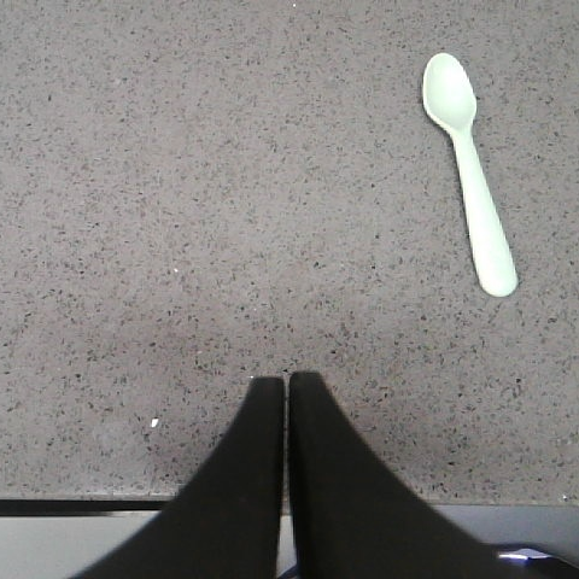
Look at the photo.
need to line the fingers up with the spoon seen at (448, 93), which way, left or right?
right
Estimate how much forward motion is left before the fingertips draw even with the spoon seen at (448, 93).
0.28 m
